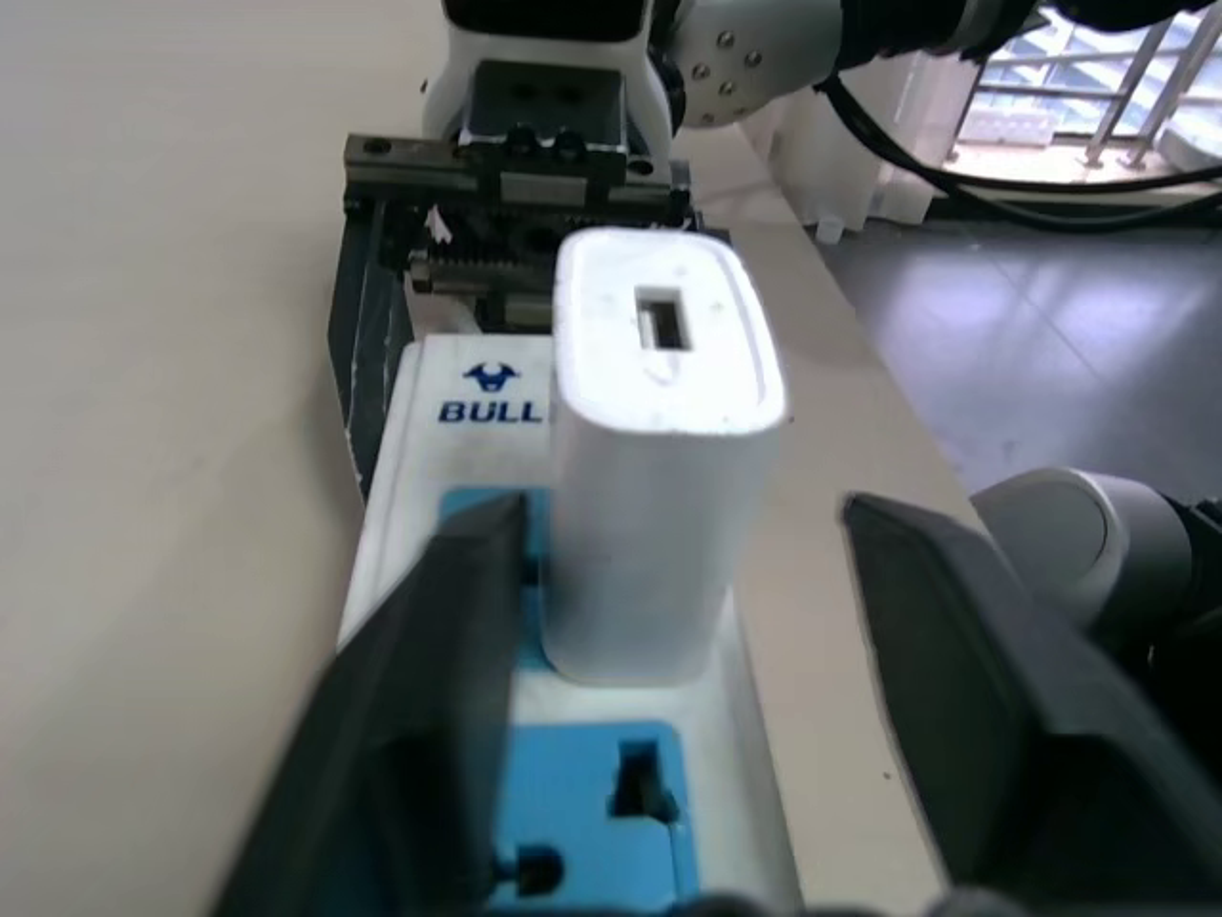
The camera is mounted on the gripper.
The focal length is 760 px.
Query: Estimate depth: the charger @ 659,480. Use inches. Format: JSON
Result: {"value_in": 3}
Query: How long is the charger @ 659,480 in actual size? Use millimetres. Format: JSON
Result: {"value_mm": 63}
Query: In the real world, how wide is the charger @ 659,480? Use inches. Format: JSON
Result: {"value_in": 1}
